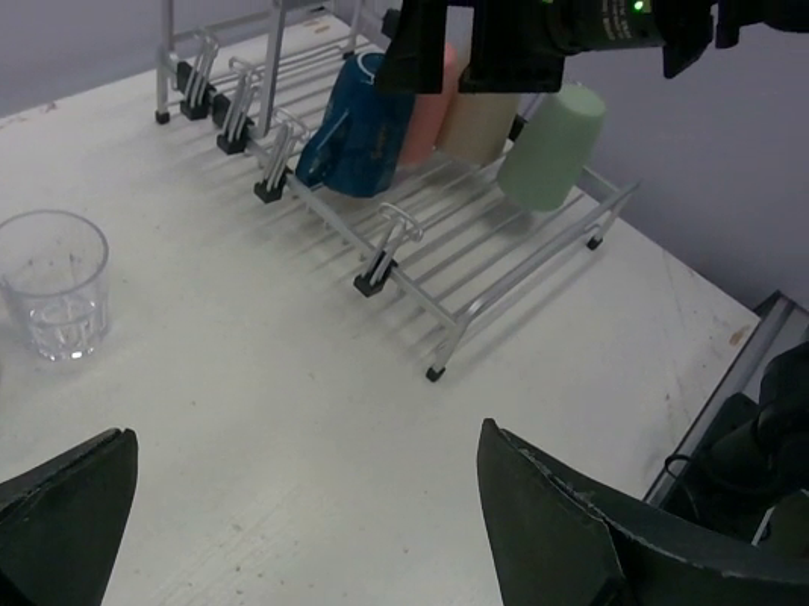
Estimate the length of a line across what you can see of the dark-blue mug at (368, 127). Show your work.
Physical size ~ 7.4 cm
Endpoints: (326, 113), (403, 139)
Size in the image = sqrt((403 - 326)**2 + (139 - 113)**2) = 81 px
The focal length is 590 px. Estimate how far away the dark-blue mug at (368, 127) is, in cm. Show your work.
Depth = focal length * physical size / size in the image = 590 * 7.4 / 81 = 53.9 cm
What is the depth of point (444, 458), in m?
0.487
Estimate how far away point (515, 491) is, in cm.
11.8
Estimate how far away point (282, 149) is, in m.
0.513
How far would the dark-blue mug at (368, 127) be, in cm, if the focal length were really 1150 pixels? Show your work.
Depth = focal length * physical size / size in the image = 1150 * 7.4 / 81 = 105.1 cm
